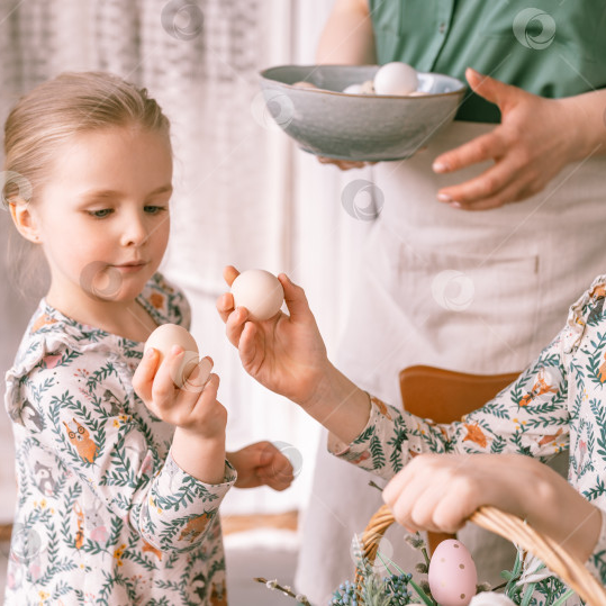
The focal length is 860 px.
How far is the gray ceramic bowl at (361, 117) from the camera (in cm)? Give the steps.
Edge pixels: (262, 92), (465, 92)
Physical size ≈ 25.7 cm
Size in pixels = 465 − 262 = 203 px
Depth = focal length × physical size / size in pixels = 860 × 25.7 / 203 = 108.9 cm
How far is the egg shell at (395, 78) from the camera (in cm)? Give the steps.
Edge pixels: (372, 81), (418, 81)
Physical size ≈ 6.3 cm
Size in pixels = 418 − 372 = 46 px
Depth = focal length × physical size / size in pixels = 860 × 6.3 / 46 = 117.8 cm
